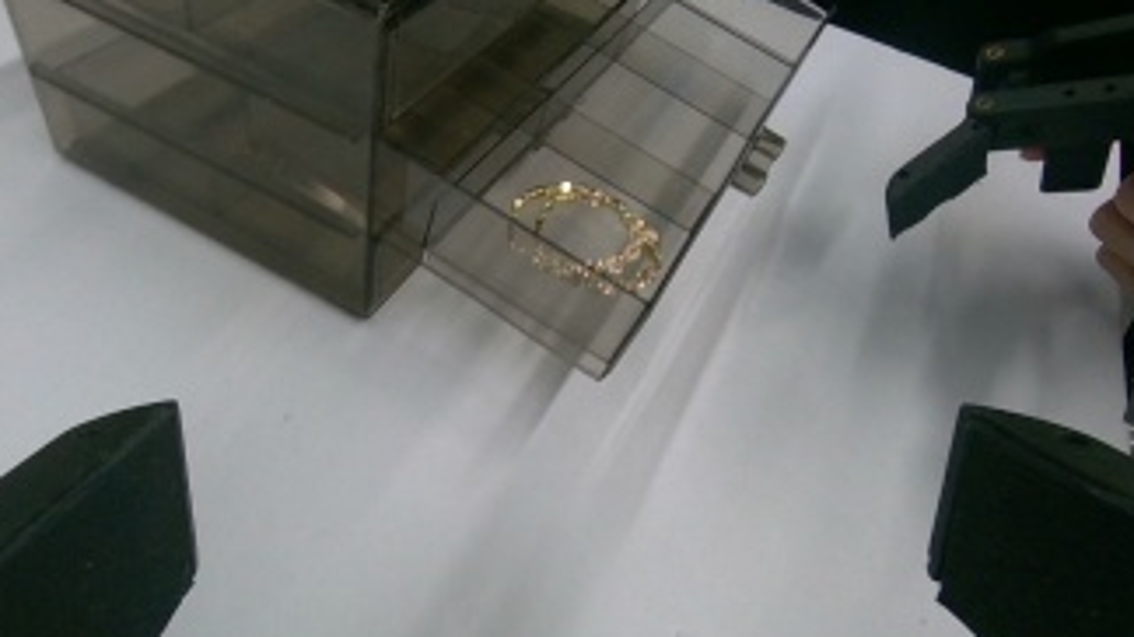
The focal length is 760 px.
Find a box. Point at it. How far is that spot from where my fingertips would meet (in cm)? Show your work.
Where the fingertips would meet: at (558, 428), depth ≈ 11.4 cm
Box: at (481, 120), depth ≈ 25.6 cm
Ahead = object depth - fingertip depth = 25.6 - 11.4 = 14.2 cm
Right of the fingertips ≈ -1.4 cm
Down from the fingertips ≈ -9.4 cm
Distance = √(ahead² + right² + down²) = √(14.2² + (-1.4)² + (-9.4)²) = 17.1 cm
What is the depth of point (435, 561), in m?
0.21
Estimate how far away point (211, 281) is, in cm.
25.0
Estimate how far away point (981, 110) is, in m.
0.26
